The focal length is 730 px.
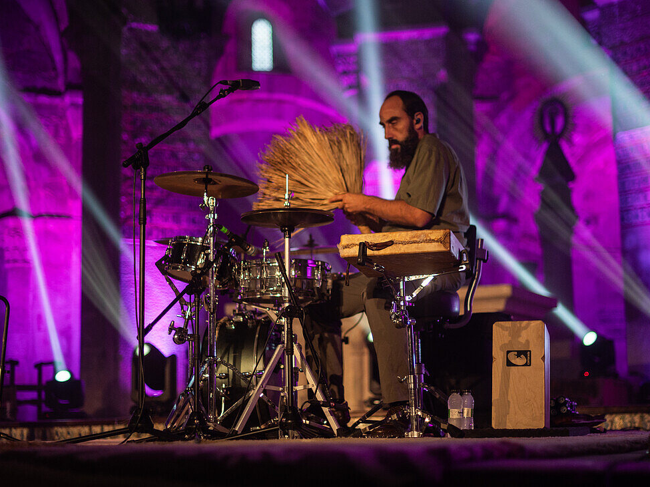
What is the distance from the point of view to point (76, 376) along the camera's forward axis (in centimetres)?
1018

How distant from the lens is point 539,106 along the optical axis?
12520 mm

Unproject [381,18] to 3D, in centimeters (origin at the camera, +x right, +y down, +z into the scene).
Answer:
(86, -340, 1110)

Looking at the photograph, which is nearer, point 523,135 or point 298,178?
point 298,178

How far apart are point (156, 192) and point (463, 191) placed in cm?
724

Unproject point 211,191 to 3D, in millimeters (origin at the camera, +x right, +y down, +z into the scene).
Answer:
(-630, -290, 4054)

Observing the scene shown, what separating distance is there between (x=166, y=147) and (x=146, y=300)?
7.43 feet

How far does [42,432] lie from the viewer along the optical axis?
17.1 feet

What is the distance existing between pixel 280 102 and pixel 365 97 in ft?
6.37

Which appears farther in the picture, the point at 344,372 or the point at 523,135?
the point at 523,135

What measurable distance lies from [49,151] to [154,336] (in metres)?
3.29

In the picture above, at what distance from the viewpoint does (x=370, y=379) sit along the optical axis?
5.61 metres

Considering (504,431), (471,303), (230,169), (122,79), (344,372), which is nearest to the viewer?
(504,431)

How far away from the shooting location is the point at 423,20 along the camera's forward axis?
431 inches

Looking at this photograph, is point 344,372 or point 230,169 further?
point 230,169

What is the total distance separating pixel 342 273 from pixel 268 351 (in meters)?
0.65

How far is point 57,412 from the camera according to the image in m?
8.08

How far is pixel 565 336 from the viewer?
10940 mm

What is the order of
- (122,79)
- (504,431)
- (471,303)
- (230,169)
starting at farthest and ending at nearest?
1. (230,169)
2. (122,79)
3. (471,303)
4. (504,431)

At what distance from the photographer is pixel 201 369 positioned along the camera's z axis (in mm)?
3681

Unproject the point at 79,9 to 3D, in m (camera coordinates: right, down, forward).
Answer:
(-3.35, -3.19, 9.93)

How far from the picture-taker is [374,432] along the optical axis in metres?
3.09

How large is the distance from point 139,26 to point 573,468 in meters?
10.2
